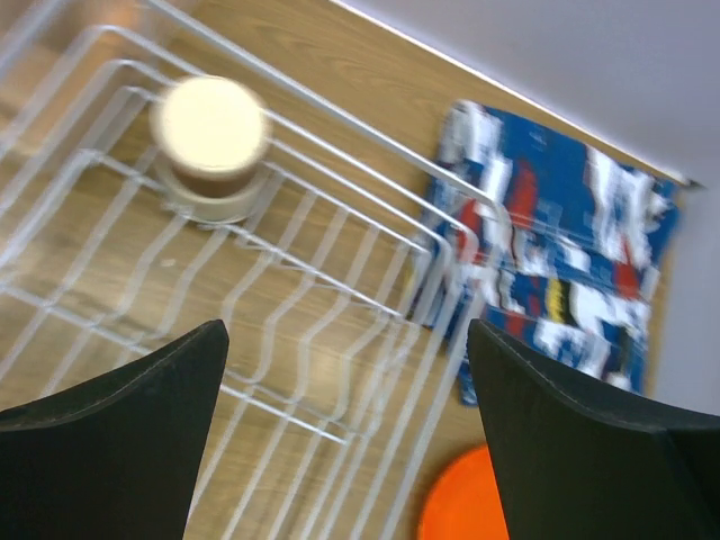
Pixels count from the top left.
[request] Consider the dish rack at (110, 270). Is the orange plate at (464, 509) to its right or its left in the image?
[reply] right
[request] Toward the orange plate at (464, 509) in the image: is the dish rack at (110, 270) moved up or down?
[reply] down
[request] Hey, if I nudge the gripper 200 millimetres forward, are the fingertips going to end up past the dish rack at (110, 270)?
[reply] yes
